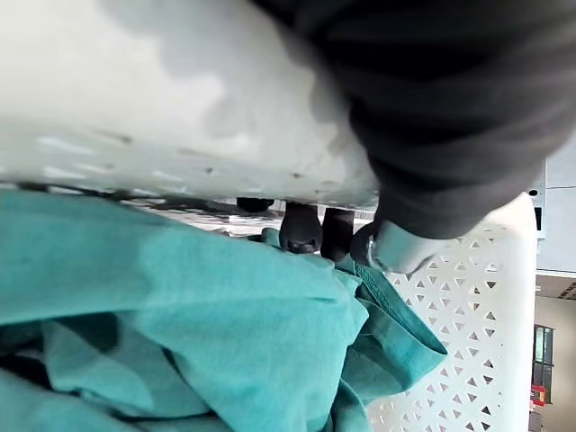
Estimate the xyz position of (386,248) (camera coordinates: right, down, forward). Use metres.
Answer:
(0.030, 0.008, 0.089)

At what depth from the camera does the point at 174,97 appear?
4.6cm

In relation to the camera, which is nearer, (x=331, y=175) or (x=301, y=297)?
(x=331, y=175)

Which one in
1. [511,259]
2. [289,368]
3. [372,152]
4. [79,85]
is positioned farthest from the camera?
[511,259]

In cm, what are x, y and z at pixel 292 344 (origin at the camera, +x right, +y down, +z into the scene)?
(0.0, 4.1, 9.4)

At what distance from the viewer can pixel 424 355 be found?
161 mm

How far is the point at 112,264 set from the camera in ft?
0.216

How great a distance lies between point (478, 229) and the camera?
0.545 feet

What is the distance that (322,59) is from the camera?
0.168 ft

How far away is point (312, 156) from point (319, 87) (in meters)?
0.017

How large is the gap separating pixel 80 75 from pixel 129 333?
6.4cm

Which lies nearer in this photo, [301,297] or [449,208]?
[449,208]

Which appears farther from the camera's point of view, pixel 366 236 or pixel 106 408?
pixel 366 236

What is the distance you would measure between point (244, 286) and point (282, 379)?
3.6 centimetres

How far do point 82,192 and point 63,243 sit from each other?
14 millimetres

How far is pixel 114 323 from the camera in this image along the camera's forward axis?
0.241 feet

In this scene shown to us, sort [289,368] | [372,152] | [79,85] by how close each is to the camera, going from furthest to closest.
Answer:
[289,368] > [372,152] > [79,85]

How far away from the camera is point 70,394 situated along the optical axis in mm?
72

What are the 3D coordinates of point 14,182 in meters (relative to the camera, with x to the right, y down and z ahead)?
(-0.059, -0.009, 0.058)

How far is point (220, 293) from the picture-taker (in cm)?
7.8

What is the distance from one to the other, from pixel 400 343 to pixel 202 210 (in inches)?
5.53

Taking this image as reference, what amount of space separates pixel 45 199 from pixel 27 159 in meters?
0.012

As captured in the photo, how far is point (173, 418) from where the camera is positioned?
82 mm
